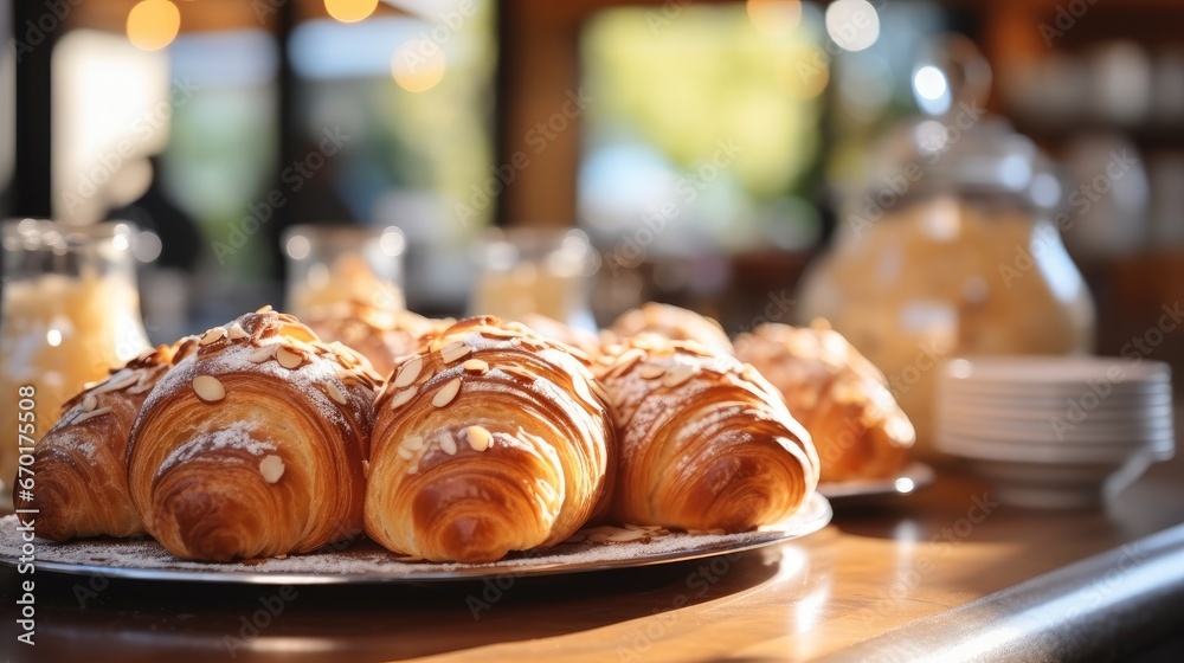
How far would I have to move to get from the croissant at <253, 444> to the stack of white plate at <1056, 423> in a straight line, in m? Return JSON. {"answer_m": 0.463}
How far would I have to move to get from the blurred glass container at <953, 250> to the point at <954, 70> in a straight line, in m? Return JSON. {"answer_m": 0.157}
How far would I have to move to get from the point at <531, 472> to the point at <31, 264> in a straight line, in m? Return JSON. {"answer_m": 0.319}
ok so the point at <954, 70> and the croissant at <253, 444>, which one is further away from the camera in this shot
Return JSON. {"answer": "point at <954, 70>"}
